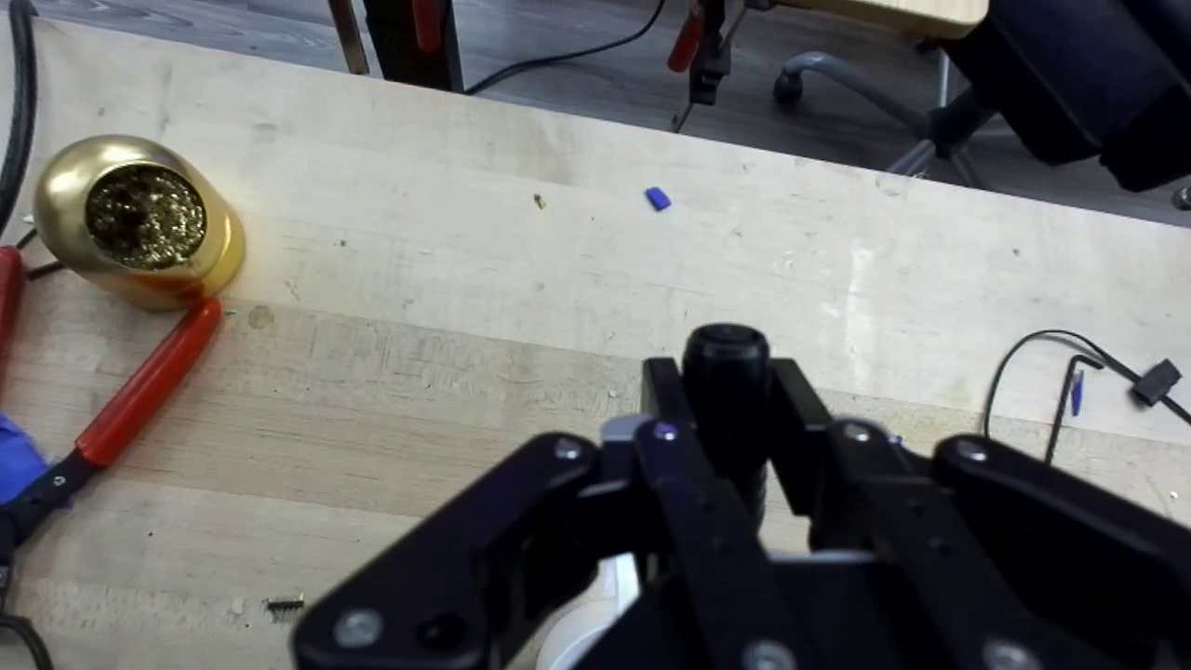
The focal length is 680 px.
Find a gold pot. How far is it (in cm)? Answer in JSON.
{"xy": [134, 220], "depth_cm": 28.6}
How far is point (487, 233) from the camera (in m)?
0.363
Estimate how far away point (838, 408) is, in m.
0.363
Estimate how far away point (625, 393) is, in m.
0.351
